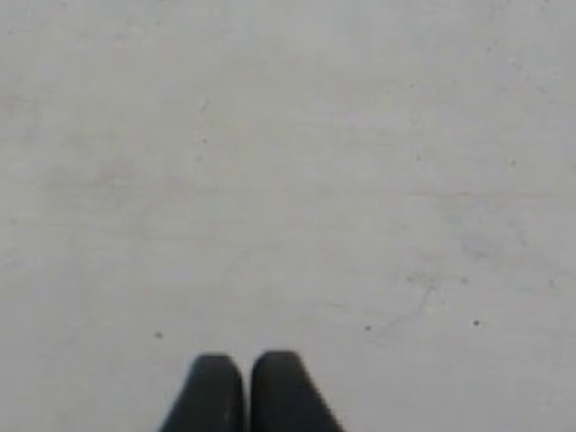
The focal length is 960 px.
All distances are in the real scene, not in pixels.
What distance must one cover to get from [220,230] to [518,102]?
100mm

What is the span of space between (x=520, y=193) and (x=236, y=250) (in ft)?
0.29

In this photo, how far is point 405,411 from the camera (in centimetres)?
28.9

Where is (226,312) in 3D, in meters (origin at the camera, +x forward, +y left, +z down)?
(0.304, 0.019, 0.030)

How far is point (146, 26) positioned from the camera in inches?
12.66

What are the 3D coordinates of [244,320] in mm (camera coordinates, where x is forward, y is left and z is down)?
(302, 14, 32)

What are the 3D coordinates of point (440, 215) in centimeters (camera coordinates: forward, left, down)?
(29.5, -4.6, 0.0)

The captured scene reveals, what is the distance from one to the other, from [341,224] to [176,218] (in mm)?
54

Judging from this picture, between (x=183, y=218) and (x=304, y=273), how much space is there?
43 millimetres

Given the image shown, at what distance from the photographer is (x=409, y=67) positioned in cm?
30.3

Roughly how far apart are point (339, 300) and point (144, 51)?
10.6cm

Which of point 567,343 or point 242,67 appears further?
point 242,67

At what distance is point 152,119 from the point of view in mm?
317

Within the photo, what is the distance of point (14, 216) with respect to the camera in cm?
32.2

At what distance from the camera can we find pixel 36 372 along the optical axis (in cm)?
31.3

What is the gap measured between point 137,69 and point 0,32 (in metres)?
0.05

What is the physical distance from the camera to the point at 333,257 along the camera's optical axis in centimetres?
29.9

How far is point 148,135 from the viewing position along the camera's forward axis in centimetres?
31.6

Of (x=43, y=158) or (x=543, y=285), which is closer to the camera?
(x=543, y=285)

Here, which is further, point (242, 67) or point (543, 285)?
point (242, 67)

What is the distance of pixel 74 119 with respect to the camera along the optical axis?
1.057ft
